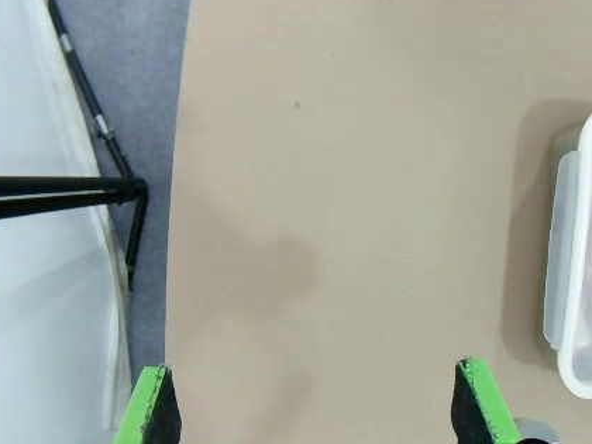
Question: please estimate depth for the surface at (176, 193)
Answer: 12.9 in

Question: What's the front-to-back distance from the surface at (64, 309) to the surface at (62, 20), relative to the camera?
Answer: 8.5 in

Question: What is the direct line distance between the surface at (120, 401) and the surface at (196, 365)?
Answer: 33.6 in

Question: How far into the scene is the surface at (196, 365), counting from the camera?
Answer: 13.3 in

